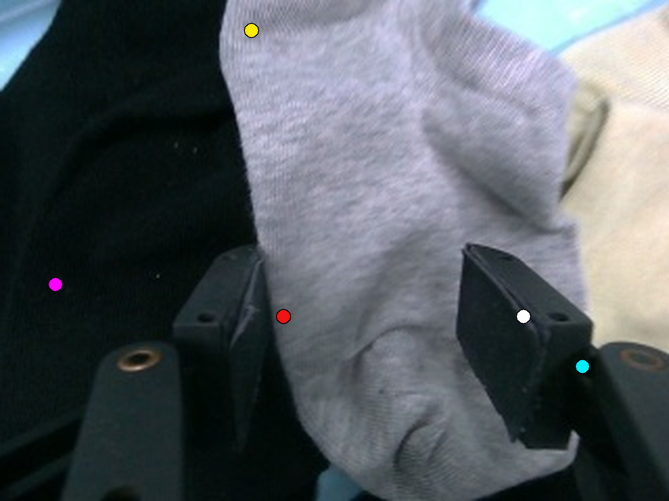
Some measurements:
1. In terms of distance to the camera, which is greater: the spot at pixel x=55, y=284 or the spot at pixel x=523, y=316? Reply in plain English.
That's the spot at pixel x=55, y=284.
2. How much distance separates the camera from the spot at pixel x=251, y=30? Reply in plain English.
It's about 9.6 cm away.
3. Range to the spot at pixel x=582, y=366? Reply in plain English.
Roughly 6.7 cm.
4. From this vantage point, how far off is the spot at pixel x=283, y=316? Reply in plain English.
The spot at pixel x=283, y=316 sits about 9.8 cm away.
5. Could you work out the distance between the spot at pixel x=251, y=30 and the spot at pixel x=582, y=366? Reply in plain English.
approx 8.9 cm
